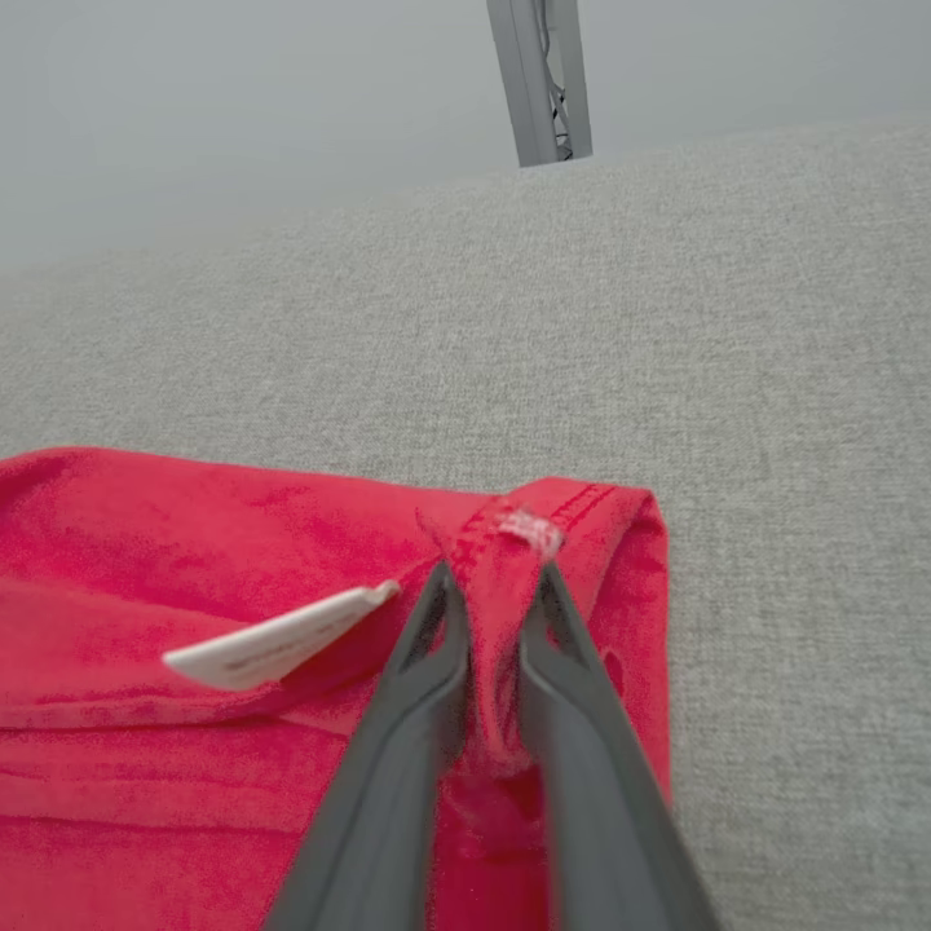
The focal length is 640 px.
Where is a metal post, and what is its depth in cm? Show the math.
Pixel: (538, 78)
Edges: (503, 84), (584, 75)
Apparent span = sqrt((584 - 503)^2 + (84 - 75)^2) = 81 px
Real span: about 6.9 cm
Distance from the camera = focal length * real span / apparent span = 640 * 6.9 / 81 = 54.5 cm
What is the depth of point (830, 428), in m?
0.156
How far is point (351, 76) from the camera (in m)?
0.556
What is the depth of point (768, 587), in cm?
13.3
